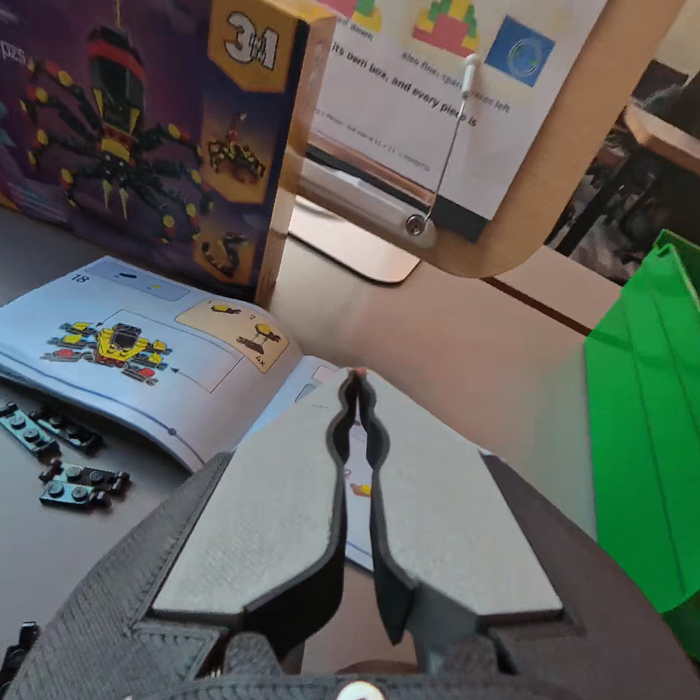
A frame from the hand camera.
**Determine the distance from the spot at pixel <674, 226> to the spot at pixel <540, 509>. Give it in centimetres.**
Roughly 224.2 cm in a straight line.

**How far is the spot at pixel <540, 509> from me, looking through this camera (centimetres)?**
It's roughly 7.8 cm from the lens.

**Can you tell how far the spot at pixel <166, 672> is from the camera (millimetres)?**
Somewhere near 51 mm.

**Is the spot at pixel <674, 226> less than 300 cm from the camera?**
yes

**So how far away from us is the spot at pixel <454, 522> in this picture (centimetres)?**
Roughly 7.5 cm from the viewpoint.

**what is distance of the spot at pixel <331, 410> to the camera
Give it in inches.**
4.3 in.

